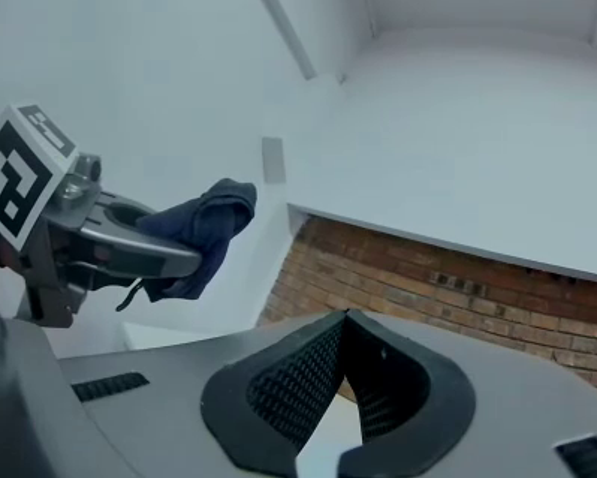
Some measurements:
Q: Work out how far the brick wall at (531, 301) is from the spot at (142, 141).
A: About 147.7 centimeters
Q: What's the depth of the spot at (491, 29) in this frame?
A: About 79.5 centimeters
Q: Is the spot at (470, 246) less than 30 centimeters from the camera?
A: No
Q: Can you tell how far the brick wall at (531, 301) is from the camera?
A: About 54.4 centimeters
